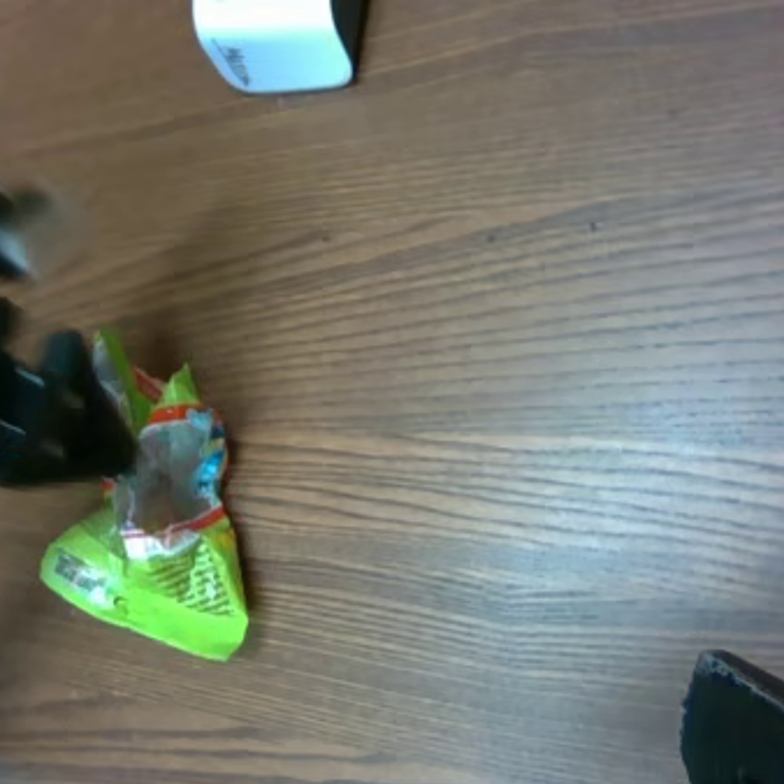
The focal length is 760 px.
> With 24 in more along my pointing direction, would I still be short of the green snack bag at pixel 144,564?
No
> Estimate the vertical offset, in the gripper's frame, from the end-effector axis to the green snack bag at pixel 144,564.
The gripper should go 17.5 cm down.
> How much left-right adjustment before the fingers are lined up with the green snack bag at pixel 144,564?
9.5 cm to the left, more or less.
